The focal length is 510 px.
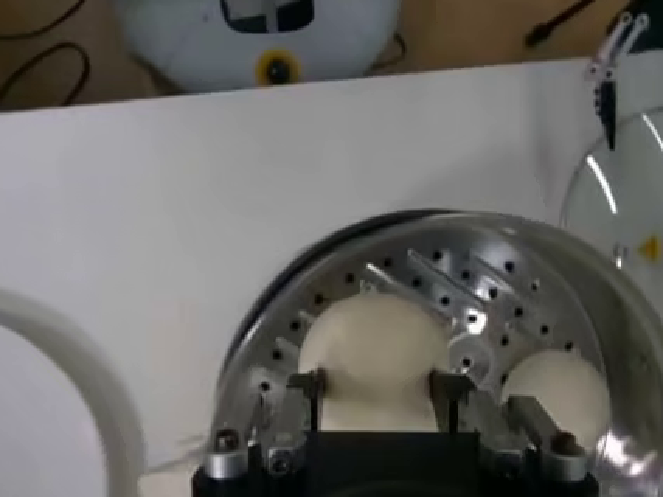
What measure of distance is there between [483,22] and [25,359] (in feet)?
4.04

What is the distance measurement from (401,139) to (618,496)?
34.9 cm

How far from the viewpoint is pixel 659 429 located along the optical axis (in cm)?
31.7

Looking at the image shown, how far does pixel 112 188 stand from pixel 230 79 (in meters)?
0.58

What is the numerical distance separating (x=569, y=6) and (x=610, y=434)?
1203 mm

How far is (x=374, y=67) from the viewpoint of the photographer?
1217 mm

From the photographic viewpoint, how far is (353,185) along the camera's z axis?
0.49 m

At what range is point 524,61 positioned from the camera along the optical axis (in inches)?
50.35

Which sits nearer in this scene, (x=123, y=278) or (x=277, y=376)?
(x=277, y=376)

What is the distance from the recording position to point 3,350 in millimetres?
430

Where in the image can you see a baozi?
[370,348]

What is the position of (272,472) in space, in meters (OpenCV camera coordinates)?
(-0.017, 0.064, 0.143)

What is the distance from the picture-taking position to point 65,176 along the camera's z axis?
452 millimetres

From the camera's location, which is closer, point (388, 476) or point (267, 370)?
point (388, 476)

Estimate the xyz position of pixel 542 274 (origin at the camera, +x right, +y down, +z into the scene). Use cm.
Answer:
(15.2, 1.8, 35.8)

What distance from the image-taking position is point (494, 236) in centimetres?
34.9

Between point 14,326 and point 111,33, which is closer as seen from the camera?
point 14,326

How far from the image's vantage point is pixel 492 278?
0.35 metres
